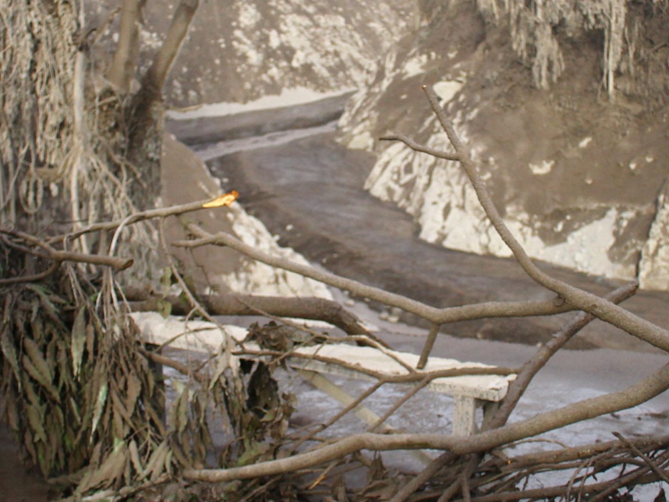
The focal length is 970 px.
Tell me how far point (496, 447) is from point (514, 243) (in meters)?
0.78

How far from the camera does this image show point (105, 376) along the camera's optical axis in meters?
4.44

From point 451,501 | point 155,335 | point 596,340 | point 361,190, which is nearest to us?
point 451,501

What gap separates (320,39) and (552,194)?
23879 millimetres

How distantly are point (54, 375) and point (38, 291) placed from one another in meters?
0.41

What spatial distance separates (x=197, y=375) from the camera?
439 centimetres

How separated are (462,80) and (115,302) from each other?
77.9ft

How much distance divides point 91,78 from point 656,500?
6.79 meters

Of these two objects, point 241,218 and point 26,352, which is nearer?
point 26,352

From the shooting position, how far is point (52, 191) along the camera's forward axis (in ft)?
28.5

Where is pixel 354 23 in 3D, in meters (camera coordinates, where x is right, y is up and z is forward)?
(0.93, 10.81, 45.86)

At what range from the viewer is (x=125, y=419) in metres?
4.42

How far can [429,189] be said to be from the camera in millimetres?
23554

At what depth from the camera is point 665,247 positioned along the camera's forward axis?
1937 cm

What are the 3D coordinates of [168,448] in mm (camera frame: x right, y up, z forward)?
(-737, -873, 4286)

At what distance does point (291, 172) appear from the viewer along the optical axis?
28.6m

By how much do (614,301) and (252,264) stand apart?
45.3 feet

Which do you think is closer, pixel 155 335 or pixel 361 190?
pixel 155 335

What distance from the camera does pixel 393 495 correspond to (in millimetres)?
3770

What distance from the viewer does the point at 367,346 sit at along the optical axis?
16.6 feet

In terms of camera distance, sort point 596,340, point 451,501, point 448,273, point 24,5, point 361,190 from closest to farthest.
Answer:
point 451,501 → point 24,5 → point 596,340 → point 448,273 → point 361,190

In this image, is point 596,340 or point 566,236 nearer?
point 596,340

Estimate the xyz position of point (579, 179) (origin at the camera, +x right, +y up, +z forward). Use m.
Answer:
(5.45, 1.62, 22.12)
